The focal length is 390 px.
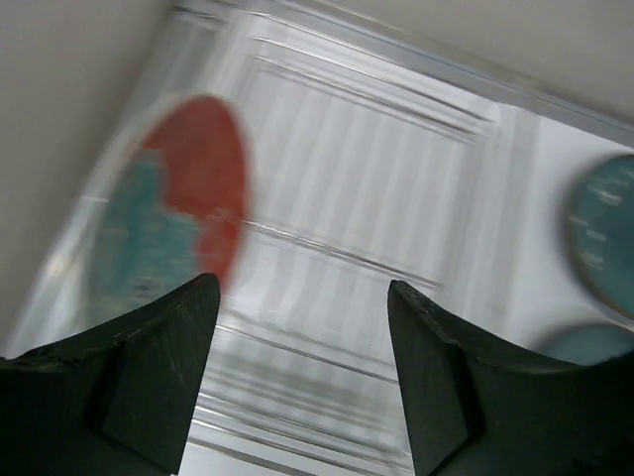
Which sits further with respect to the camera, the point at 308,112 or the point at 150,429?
the point at 308,112

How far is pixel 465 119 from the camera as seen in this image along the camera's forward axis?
49.0cm

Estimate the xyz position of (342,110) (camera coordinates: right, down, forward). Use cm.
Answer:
(3.0, -15.7, 46.8)

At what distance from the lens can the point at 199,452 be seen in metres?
0.366

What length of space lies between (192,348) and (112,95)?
41.4cm

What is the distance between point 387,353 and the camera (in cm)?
41.1

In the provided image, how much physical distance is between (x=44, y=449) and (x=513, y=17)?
54.7 centimetres

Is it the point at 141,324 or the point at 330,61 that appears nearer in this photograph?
the point at 141,324

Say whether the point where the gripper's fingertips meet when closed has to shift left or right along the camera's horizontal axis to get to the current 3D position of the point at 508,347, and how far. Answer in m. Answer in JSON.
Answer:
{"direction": "right", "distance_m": 0.046}

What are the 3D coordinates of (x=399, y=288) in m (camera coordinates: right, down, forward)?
(0.028, 0.016, 0.130)

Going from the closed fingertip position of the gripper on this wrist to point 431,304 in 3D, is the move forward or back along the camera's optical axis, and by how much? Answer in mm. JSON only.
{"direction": "back", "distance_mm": 37}

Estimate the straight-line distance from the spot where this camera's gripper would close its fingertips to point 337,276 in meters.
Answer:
0.275

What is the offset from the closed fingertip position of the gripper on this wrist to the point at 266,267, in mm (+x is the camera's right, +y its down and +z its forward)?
(-47, 10, 263)

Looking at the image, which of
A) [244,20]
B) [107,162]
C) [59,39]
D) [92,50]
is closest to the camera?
[59,39]

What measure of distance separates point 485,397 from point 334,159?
408mm

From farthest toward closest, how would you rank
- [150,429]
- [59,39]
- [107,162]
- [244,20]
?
[244,20], [107,162], [59,39], [150,429]

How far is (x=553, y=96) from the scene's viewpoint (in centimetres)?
51.9

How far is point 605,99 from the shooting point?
19.86 inches

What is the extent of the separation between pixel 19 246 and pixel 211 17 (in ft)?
1.122

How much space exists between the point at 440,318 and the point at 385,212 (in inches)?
13.90

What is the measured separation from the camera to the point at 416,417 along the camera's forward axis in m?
0.105

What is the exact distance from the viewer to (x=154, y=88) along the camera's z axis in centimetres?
44.6

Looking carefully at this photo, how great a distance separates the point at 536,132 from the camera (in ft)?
1.658

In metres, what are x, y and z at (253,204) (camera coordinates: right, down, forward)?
(-0.070, -0.040, 0.425)

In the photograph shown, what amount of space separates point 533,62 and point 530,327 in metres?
0.330

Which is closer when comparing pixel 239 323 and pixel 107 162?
pixel 239 323

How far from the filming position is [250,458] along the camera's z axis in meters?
0.371
